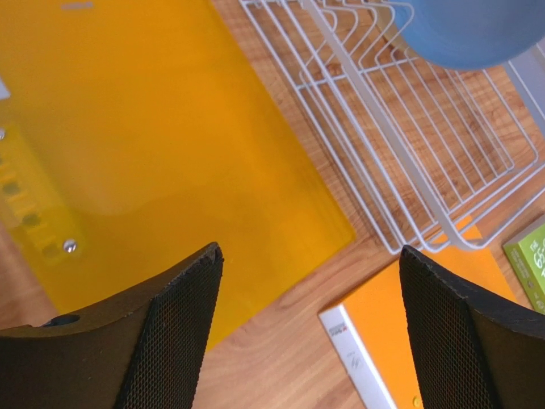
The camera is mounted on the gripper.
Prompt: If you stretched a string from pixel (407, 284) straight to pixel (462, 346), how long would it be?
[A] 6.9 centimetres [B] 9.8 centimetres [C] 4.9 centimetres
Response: C

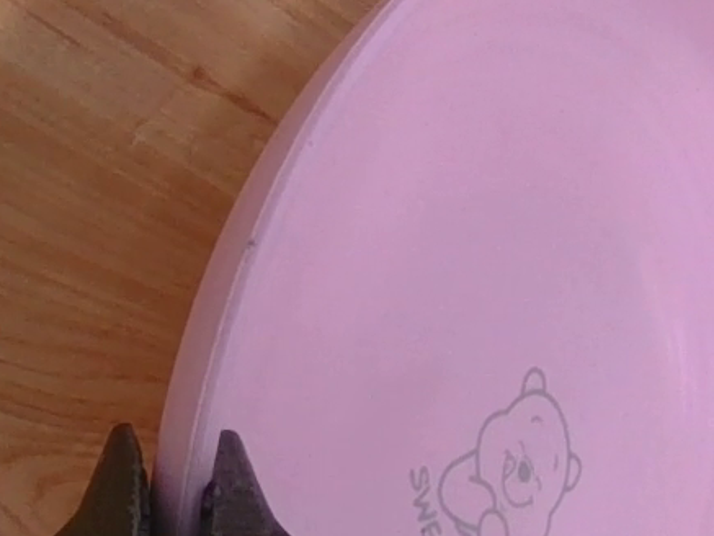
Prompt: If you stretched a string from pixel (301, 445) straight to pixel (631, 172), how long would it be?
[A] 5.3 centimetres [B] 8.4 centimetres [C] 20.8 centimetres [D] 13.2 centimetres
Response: B

